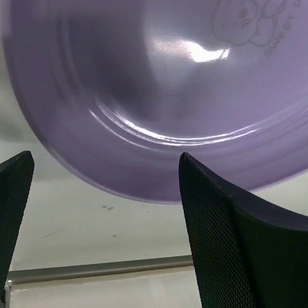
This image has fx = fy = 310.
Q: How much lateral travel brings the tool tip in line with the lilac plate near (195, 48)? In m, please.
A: 0.041 meters right
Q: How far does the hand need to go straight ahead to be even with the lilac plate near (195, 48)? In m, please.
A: 0.030 meters
